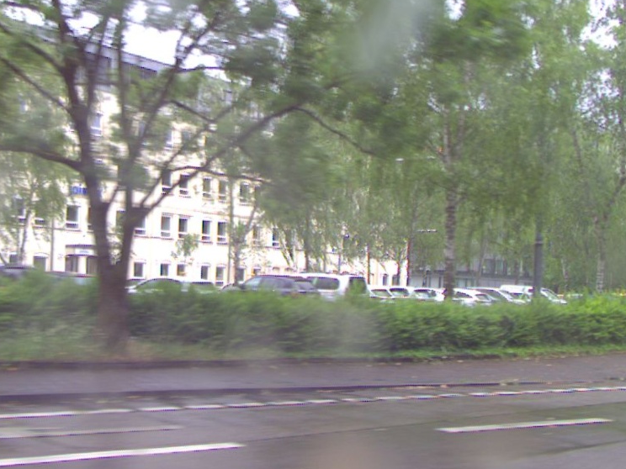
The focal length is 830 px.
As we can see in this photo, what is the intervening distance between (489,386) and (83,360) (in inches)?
264

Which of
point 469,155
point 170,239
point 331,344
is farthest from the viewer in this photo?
point 170,239

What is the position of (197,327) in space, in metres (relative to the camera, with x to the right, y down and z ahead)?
(-2.34, 1.79, 16.56)

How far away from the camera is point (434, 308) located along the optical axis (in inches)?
833

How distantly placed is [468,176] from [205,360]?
430 inches

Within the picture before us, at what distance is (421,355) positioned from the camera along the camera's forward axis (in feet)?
63.6

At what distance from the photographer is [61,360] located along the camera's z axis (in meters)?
13.4

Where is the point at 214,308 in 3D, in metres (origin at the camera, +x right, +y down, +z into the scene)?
(-2.01, 1.43, 16.57)

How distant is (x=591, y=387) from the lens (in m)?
14.5

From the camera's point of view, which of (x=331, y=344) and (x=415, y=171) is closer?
(x=331, y=344)

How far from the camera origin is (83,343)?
14072mm

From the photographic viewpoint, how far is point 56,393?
1146 cm

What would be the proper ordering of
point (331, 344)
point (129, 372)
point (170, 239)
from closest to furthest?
point (129, 372) < point (331, 344) < point (170, 239)

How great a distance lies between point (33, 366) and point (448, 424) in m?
6.61

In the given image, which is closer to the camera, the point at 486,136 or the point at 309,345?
the point at 309,345

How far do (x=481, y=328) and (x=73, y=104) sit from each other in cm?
1251

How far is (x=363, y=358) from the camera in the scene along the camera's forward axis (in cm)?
1743

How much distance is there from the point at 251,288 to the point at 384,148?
4.14 m

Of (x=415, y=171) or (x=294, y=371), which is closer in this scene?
(x=294, y=371)

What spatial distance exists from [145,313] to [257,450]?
3532 millimetres

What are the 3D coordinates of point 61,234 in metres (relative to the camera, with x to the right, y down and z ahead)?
(-18.89, -0.10, 60.52)

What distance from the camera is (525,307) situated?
23.5 meters

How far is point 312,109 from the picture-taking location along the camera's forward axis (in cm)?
1445
